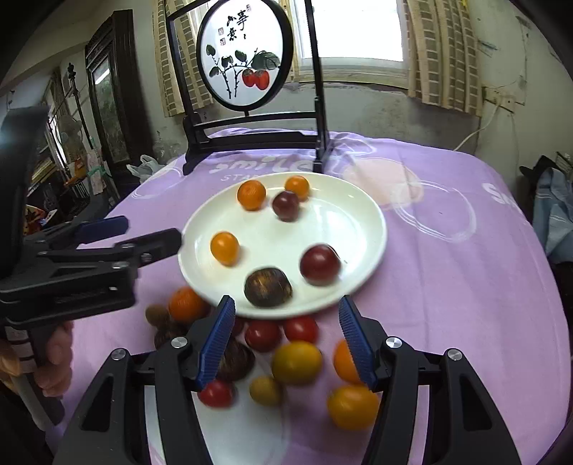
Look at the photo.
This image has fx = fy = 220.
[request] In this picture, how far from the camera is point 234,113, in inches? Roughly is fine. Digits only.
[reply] 41
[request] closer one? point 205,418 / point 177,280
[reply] point 205,418
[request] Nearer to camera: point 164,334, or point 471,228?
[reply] point 164,334
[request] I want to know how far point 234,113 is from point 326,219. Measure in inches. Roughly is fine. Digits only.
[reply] 43
